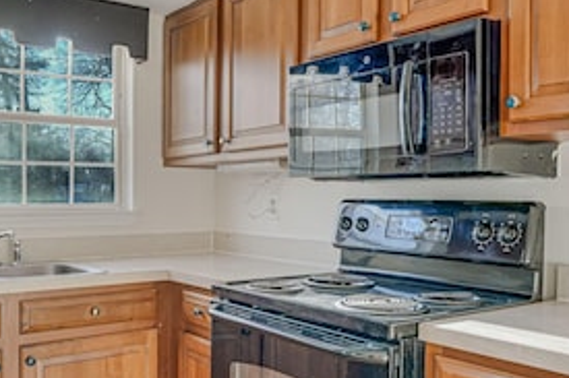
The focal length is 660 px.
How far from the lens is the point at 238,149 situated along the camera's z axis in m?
2.78

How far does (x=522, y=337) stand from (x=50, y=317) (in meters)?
1.61

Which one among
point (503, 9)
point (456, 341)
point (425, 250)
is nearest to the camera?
point (456, 341)

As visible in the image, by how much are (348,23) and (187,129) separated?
109 cm

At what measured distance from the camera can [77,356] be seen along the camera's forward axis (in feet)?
7.84

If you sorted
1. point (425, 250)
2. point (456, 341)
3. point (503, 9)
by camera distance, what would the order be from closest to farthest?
point (456, 341), point (503, 9), point (425, 250)

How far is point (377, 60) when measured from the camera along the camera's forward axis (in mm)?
2139

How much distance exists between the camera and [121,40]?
311 cm

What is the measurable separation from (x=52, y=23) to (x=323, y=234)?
1.49 metres

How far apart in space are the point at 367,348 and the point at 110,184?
1966 millimetres

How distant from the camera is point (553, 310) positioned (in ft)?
6.01

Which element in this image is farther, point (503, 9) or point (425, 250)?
point (425, 250)

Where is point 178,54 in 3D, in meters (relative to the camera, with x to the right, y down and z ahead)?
(-0.52, -0.64, 3.21)

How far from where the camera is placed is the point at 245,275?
2.50 metres

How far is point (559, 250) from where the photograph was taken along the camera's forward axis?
2.01 m

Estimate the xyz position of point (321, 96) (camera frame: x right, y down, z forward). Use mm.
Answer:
(118, -311, 2333)

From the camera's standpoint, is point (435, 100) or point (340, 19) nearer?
point (435, 100)

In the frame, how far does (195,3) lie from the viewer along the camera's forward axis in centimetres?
311

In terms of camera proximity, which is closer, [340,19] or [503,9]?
[503,9]

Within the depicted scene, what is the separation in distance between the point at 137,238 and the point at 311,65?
1.35 meters

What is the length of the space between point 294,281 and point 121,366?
80 cm

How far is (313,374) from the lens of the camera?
1.79 metres

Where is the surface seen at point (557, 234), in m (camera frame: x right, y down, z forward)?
(0.78, 0.14, 2.02)
